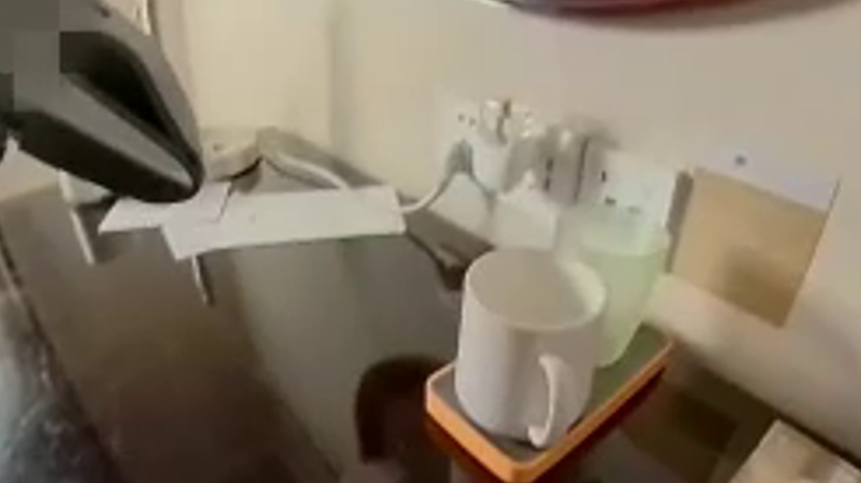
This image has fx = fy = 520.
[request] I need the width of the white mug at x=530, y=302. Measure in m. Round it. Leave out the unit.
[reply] 0.07
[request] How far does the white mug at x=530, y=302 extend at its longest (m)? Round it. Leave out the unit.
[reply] 0.12
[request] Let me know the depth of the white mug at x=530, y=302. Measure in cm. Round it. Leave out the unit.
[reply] 34
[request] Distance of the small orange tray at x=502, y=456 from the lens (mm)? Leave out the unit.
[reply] 304
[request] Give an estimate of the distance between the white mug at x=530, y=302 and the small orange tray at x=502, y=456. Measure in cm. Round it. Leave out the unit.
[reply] 10
